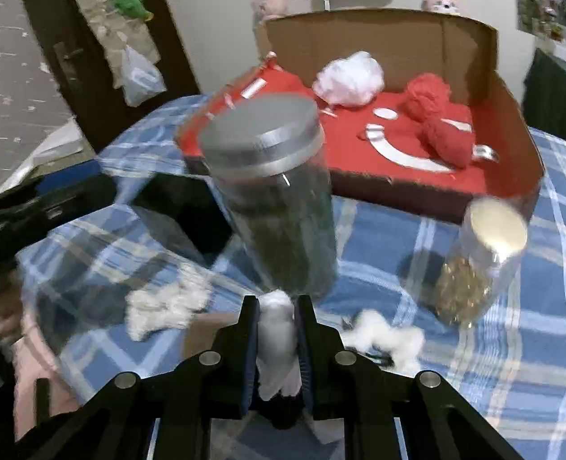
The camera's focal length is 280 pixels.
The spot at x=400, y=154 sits 10.5 inches from the camera.
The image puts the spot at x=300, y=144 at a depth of 4.1 inches.
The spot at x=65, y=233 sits 12.7 inches from the camera.
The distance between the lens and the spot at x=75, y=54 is 31.1 inches.
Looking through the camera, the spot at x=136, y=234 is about 10.8 inches away.
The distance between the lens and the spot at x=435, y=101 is 10.9 inches.
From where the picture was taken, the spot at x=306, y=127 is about 4.0 inches away.
